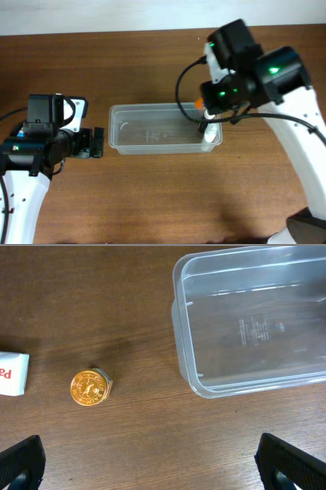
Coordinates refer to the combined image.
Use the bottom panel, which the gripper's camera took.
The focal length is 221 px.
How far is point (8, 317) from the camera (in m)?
0.286
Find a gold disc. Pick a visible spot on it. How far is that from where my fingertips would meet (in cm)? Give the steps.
Where the fingertips would meet: at (150, 446), depth ≈ 9.5 cm
Gold disc: at (91, 387), depth ≈ 23.6 cm
Ahead = object depth − fingertip depth = 23.6 − 9.5 = 14.1 cm
Right of the fingertips ≈ -6.5 cm
Down from the fingertips ≈ -1.3 cm
Total distance = √(ahead² + right² + down²) = √(14.1² + (-6.5)² + (-1.3)²) = 15.6 cm
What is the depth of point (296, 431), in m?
0.301
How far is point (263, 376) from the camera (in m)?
0.301
